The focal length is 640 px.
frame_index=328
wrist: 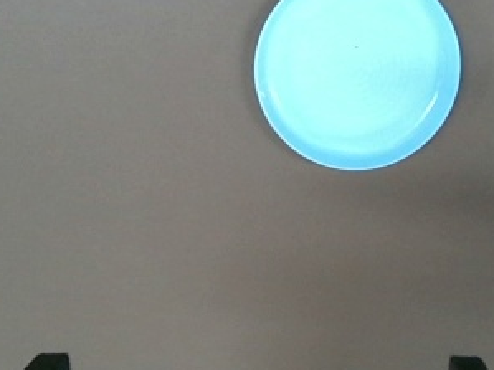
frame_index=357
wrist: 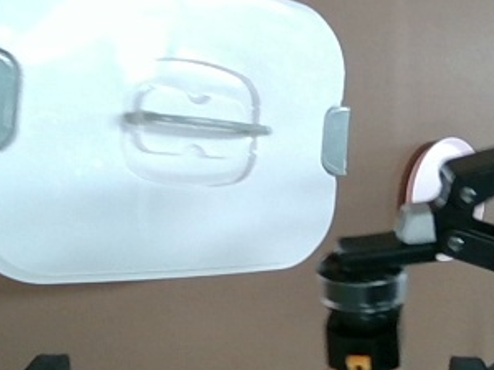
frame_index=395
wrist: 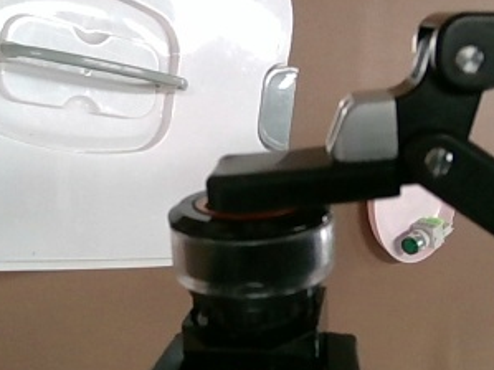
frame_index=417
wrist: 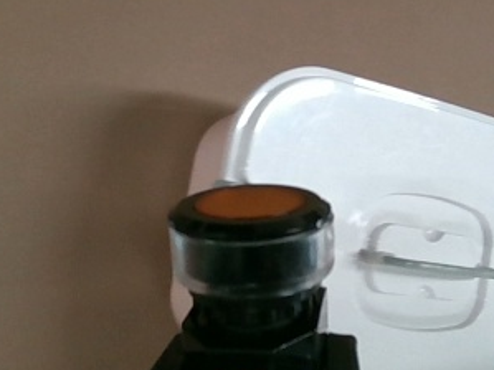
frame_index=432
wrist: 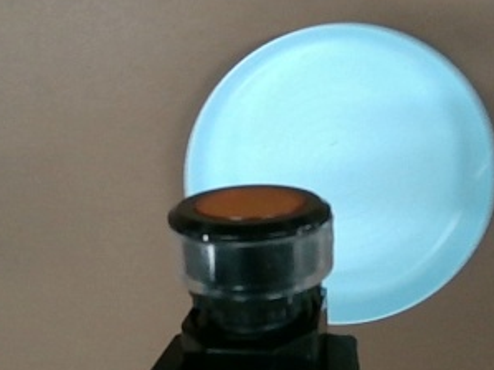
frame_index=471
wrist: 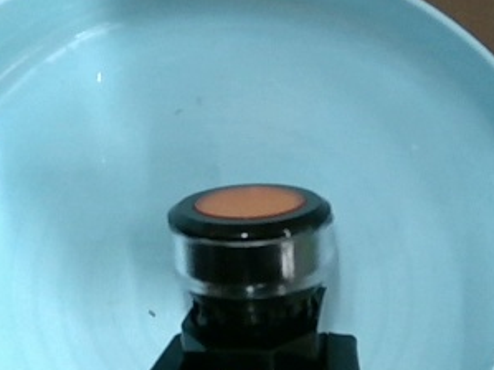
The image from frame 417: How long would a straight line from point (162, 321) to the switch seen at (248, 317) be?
~16.8 inches.
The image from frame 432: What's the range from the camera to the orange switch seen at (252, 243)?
~4.9 inches.
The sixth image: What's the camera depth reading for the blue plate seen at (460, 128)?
~6.0 inches.
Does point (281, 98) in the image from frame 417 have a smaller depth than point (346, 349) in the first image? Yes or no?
Yes.
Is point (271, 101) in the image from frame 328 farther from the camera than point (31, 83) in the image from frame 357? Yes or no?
Yes.
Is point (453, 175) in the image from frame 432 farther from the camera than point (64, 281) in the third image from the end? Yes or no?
No.
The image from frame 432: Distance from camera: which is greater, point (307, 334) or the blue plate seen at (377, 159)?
The blue plate seen at (377, 159).
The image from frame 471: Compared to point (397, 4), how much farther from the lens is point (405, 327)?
~1.3 inches.
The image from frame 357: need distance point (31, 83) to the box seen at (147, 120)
~3.2 inches.
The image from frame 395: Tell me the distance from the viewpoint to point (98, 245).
~15.7 inches.
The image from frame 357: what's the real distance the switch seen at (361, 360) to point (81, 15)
~12.1 inches.
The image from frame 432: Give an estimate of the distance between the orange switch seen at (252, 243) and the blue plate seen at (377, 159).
~11.0 inches.
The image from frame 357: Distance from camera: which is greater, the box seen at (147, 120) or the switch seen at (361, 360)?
The box.
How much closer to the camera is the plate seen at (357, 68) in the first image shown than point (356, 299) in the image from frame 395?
8.5 inches.
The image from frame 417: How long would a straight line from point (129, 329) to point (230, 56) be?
~9.4 inches.
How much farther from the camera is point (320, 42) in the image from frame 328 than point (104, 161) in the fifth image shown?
6.5 inches.
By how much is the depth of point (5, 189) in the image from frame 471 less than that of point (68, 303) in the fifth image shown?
10.6 inches.
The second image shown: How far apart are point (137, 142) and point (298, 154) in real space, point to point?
~6.0 inches.
